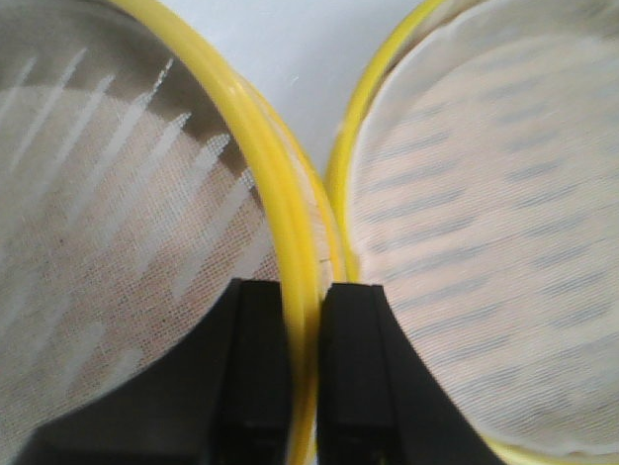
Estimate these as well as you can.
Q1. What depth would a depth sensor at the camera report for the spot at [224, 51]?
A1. 26.7 centimetres

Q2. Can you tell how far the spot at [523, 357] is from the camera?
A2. 22.0 centimetres

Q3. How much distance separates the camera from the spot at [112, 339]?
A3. 16.8 centimetres

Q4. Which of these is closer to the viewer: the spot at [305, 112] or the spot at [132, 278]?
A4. the spot at [132, 278]

